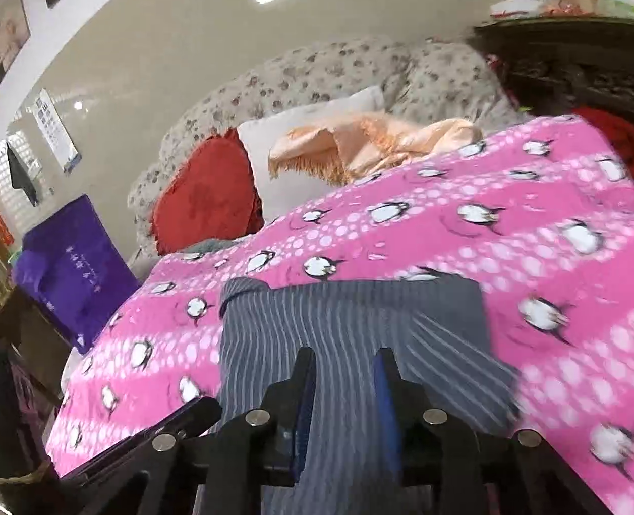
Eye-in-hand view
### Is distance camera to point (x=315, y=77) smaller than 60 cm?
No

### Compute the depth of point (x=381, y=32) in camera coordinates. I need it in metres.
Approx. 0.89 m

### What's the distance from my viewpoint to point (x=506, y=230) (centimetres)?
Approx. 28 cm

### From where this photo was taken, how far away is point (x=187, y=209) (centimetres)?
Approx. 83 cm

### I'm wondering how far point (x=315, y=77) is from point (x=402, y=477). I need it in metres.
Approx. 0.93 m

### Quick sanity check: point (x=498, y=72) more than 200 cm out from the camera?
No

